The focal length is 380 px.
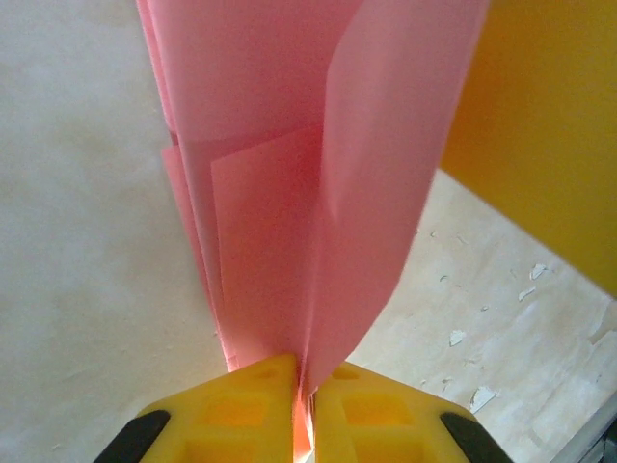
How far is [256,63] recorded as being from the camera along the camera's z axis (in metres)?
0.069

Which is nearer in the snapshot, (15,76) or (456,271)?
(15,76)

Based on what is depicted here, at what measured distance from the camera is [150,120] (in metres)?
0.067

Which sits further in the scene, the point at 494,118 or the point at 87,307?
the point at 87,307

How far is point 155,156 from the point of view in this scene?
0.069 meters

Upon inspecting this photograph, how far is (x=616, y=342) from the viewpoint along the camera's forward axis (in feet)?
0.720

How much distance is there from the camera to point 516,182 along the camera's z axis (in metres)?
0.042

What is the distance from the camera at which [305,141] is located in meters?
0.078

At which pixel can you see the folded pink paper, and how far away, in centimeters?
(289,241), 8.5 centimeters

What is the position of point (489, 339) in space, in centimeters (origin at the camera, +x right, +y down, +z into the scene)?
(7.2, 4.0, 14.6)

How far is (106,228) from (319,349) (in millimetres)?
50

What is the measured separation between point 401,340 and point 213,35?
9.8 cm

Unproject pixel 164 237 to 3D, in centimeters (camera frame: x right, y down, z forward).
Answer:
(-2.7, 0.1, 7.4)

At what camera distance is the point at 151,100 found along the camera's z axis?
66mm

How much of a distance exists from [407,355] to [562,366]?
121mm

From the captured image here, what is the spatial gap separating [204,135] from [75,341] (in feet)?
0.150

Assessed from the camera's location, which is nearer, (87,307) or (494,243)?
(87,307)

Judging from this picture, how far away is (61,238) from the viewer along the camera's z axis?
6.5 cm
